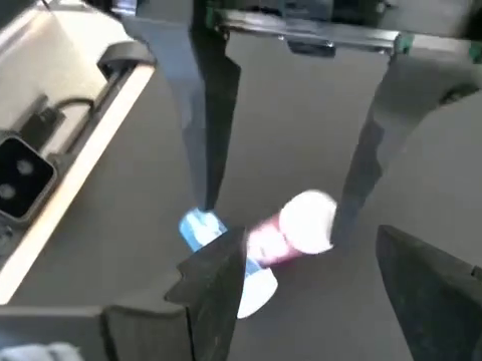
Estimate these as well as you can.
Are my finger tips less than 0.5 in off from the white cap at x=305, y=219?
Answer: no
